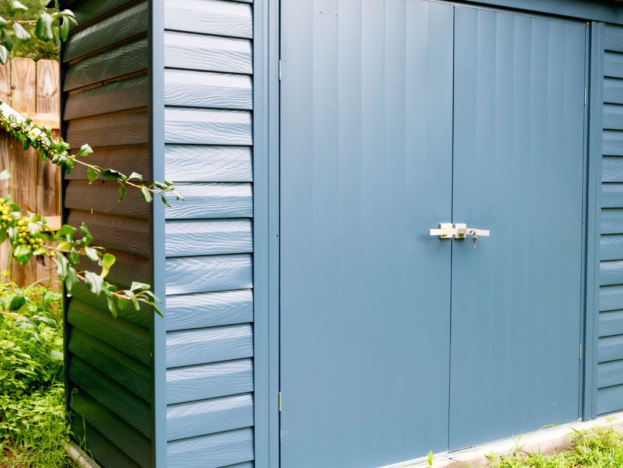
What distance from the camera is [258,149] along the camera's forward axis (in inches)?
109

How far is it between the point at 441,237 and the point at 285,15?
1.22m

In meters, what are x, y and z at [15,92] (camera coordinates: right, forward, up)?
(-2.06, 5.02, 0.99)

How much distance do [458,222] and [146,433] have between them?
1.64m

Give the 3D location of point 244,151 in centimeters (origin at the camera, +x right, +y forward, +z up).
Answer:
(-26, 276, 32)

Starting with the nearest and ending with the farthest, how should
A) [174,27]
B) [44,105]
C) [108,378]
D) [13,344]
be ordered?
[174,27]
[108,378]
[13,344]
[44,105]

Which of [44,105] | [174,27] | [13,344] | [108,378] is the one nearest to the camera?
[174,27]

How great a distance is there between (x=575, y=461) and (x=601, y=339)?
69 cm

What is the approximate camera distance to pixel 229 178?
8.97ft

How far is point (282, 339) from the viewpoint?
2.88 m

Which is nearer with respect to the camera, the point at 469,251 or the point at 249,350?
the point at 249,350

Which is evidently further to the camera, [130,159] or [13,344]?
[13,344]

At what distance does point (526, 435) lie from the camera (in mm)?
3549

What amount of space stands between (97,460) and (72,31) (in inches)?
79.2

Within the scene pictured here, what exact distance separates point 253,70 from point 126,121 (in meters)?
0.55

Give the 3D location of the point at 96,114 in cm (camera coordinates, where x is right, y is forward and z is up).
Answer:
(-95, 315, 52)

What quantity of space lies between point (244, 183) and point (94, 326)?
3.39 ft

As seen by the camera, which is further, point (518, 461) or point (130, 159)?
point (518, 461)

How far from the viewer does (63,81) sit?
3.53m

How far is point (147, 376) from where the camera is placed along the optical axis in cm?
270

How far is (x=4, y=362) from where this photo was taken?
3.96 metres

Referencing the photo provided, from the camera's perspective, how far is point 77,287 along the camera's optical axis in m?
3.45

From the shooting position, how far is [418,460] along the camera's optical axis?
324 cm
